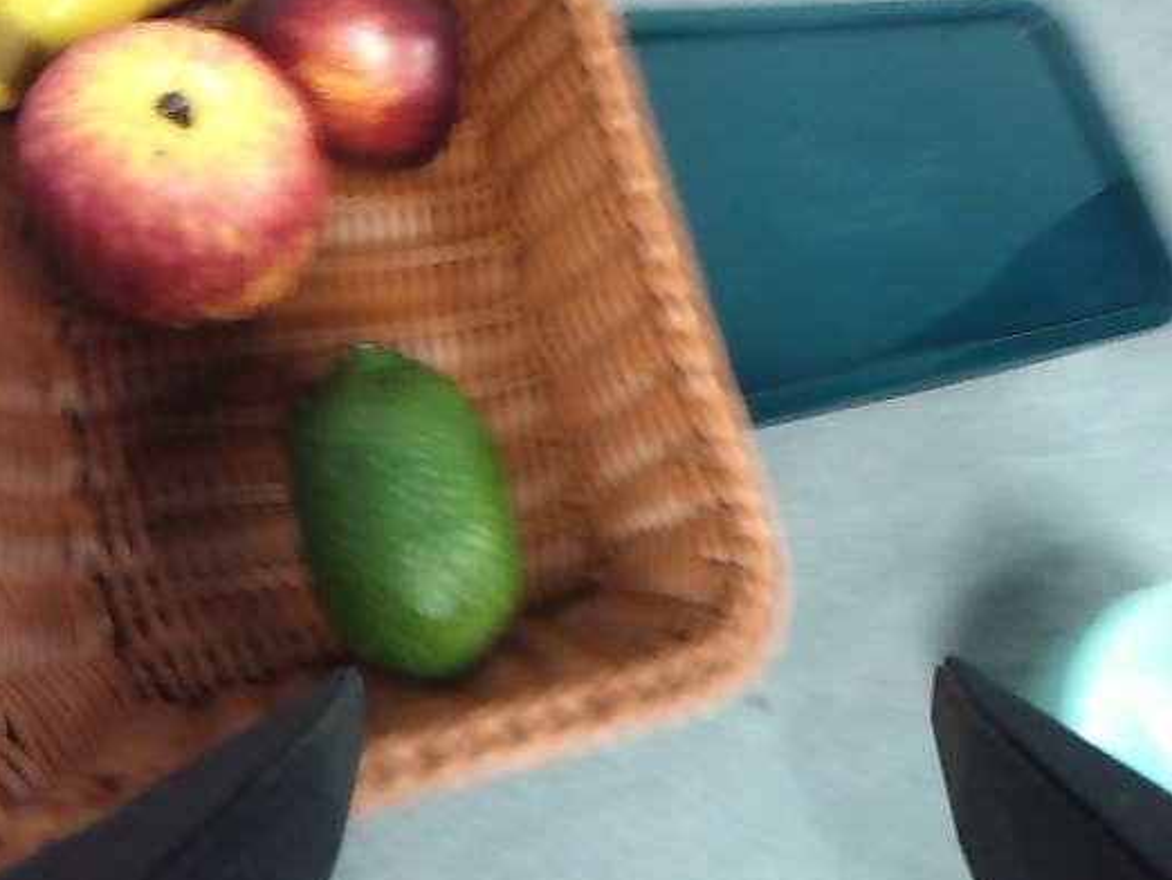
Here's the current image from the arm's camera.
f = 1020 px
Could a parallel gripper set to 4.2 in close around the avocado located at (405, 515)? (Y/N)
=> Y
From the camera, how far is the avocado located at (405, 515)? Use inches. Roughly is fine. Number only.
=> 9
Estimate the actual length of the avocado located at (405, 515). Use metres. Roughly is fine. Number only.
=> 0.09
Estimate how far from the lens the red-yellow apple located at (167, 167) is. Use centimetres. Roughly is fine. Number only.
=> 23
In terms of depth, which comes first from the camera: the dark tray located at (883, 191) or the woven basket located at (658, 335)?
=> woven basket
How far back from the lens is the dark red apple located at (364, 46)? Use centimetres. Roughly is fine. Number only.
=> 27
